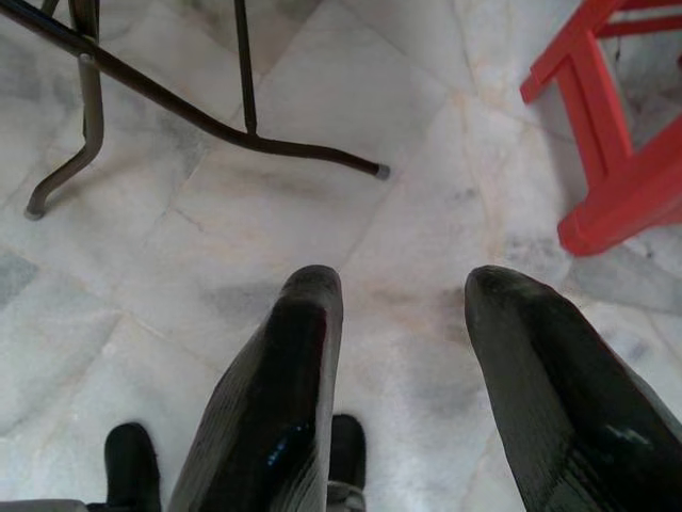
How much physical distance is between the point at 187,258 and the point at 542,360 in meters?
0.739

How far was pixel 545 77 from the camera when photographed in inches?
28.84

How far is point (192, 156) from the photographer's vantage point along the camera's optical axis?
0.803m

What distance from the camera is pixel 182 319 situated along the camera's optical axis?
0.710 m

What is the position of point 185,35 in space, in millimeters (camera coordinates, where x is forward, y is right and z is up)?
(893, -326, 453)

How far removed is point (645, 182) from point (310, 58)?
62.9 cm

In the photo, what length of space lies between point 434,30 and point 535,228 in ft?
1.486

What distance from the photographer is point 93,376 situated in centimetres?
69.1

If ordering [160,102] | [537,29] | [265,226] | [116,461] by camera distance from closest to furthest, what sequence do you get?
[160,102] → [116,461] → [265,226] → [537,29]

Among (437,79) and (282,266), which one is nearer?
(282,266)

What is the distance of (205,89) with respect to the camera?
2.786 ft

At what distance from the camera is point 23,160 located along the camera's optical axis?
0.824 metres

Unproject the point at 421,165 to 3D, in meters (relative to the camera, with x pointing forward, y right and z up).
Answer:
(0.777, 0.141, 0.157)

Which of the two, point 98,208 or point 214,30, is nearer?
point 98,208

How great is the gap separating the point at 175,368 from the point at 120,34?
707 millimetres

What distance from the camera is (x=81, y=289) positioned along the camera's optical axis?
0.736 meters

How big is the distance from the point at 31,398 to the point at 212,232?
1.265ft

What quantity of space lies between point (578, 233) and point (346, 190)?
1.254 ft

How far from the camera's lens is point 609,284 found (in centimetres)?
70.3

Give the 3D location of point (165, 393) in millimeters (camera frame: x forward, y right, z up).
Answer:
(677, -277, -218)

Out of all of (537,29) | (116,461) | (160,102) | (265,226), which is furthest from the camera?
(537,29)

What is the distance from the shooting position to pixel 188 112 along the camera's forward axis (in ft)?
1.836
